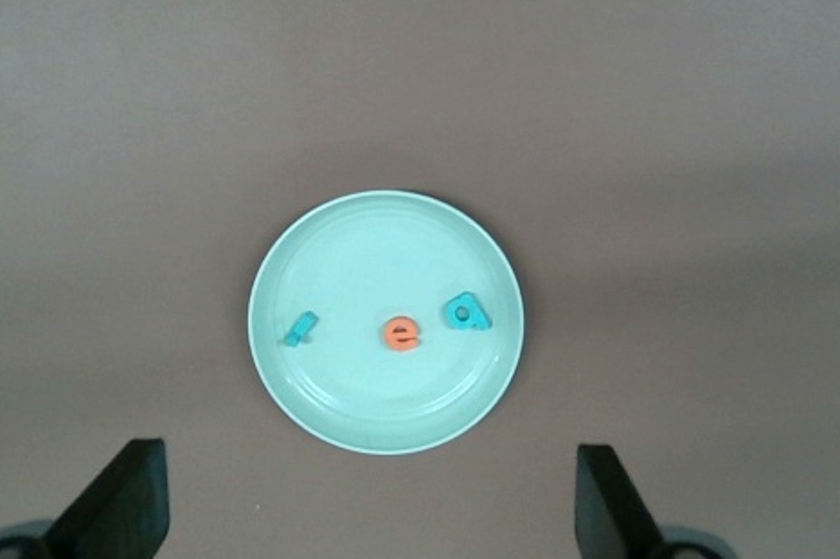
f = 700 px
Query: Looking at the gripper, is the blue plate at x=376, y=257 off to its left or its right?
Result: left
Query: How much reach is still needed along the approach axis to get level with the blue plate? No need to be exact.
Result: 35 cm
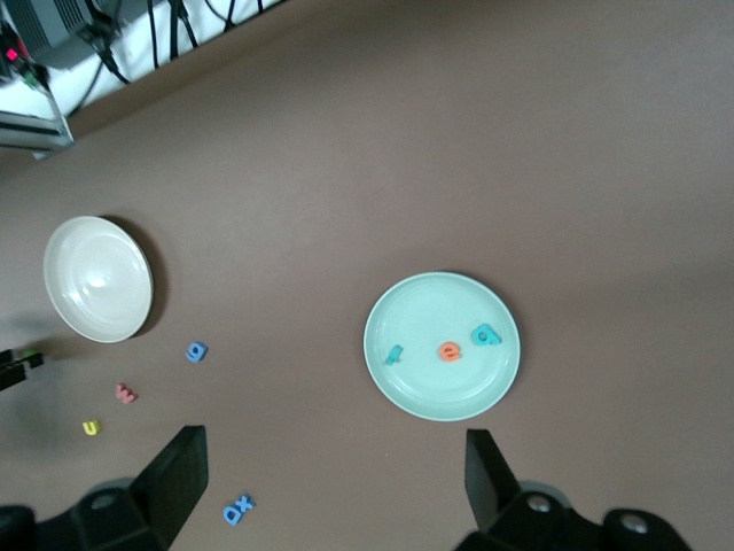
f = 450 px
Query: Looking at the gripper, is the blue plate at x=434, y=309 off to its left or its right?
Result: right
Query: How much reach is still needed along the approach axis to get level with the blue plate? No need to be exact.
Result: 42 cm
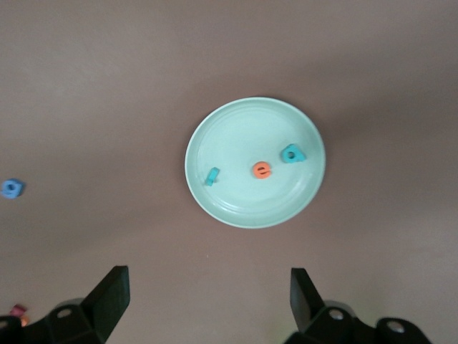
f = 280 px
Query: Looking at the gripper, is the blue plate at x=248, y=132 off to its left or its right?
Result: right
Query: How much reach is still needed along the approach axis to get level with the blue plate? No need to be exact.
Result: 24 cm
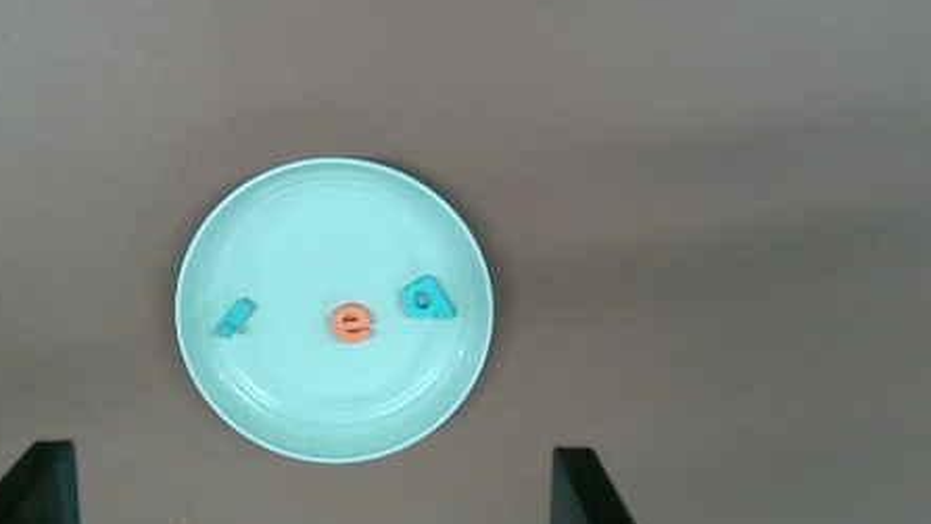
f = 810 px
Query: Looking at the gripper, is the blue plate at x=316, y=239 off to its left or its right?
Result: left
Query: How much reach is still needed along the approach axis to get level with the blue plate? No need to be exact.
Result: 35 cm
